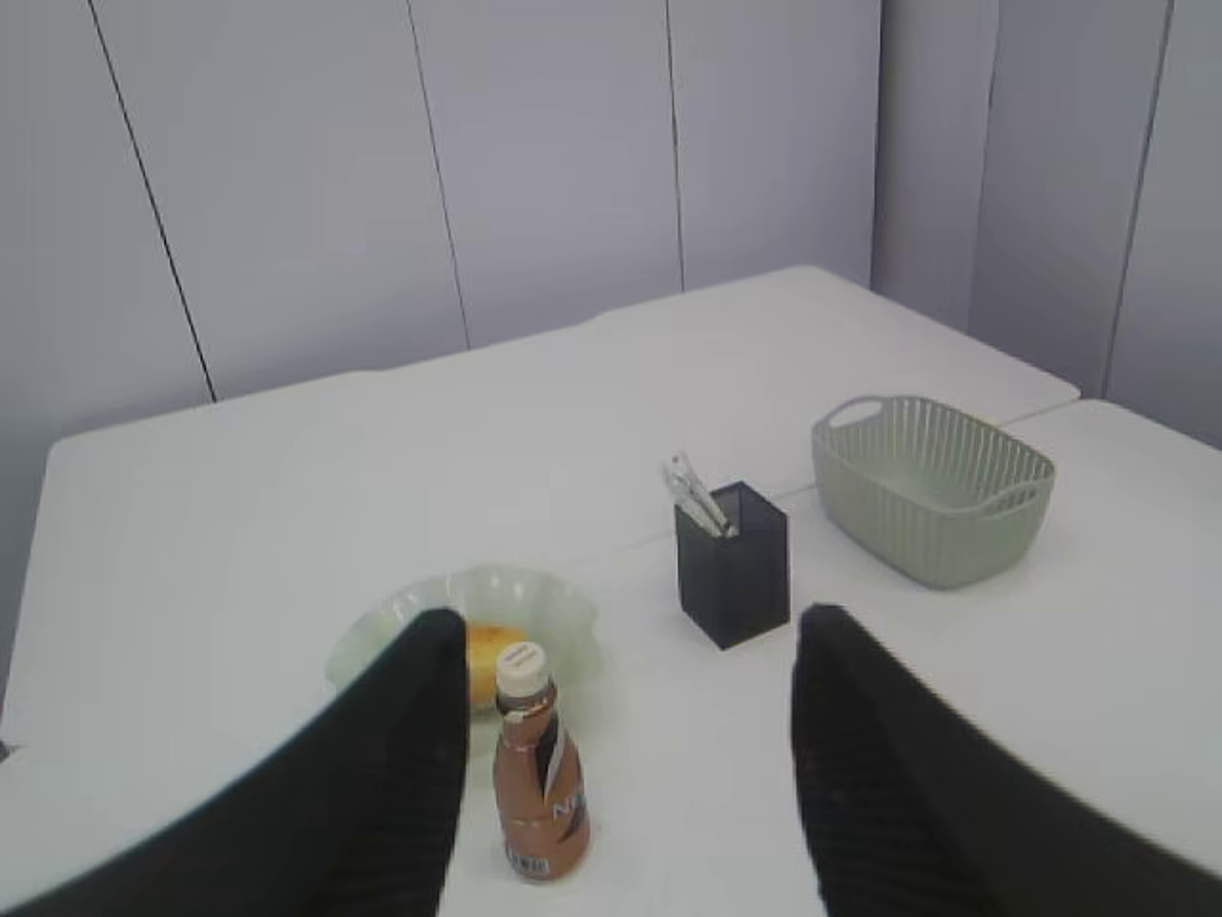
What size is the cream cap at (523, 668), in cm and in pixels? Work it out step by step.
Physical span ≈ 3.1 cm
Opposite edges: (523, 642), (523, 698)
Span in the image = 698 - 642 = 56 px
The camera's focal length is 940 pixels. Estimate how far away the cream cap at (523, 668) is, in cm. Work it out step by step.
Depth = focal length · physical span / span in the image = 940 · 3.1 / 56 = 52.0 cm
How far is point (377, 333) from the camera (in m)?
1.353
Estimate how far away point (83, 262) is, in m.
1.174
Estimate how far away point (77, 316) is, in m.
1.195
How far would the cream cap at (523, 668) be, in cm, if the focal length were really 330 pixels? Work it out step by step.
Depth = focal length · physical span / span in the image = 330 · 3.1 / 56 = 18.3 cm
